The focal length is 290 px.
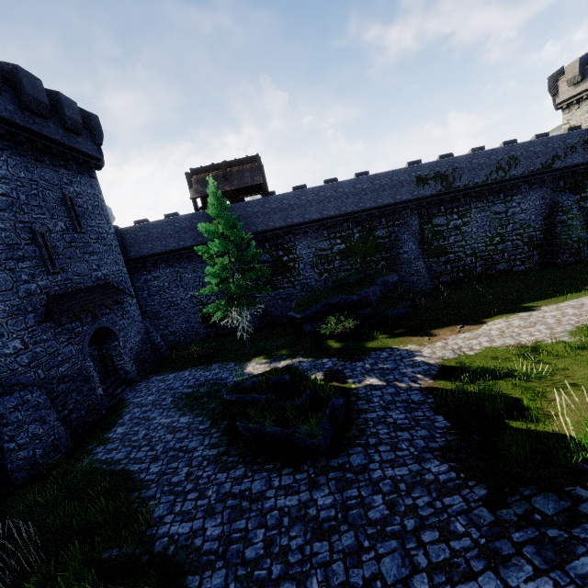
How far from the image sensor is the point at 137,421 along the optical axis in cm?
1327

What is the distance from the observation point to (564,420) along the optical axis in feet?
26.5

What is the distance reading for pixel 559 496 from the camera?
4.98 m

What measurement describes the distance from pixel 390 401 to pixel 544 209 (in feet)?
82.4

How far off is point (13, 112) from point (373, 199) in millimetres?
21914

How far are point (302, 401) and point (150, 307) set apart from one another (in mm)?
20395

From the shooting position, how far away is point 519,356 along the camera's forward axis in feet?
39.3

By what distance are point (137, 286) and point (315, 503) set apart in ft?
77.9

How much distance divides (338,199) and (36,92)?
1887 centimetres

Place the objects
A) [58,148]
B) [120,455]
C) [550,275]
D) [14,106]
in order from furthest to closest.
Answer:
[550,275] > [58,148] > [14,106] > [120,455]

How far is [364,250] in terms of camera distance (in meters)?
25.1

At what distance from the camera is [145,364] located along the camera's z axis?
2012 cm

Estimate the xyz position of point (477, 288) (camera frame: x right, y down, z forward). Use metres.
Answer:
(14.04, -0.39, 22.52)

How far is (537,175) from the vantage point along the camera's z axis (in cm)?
2394

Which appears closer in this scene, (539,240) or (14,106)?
(14,106)

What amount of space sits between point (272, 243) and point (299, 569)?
21.3 meters

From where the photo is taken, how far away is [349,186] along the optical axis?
23.7m

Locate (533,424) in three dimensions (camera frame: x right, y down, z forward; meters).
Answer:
(6.70, 3.64, 8.23)

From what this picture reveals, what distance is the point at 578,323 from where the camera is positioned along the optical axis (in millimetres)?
13547

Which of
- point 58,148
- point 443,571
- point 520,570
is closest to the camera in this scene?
point 520,570

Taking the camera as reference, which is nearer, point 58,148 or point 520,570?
point 520,570

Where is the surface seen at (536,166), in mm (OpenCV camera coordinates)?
(19479, -10239, 23656)

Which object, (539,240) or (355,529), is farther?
(539,240)
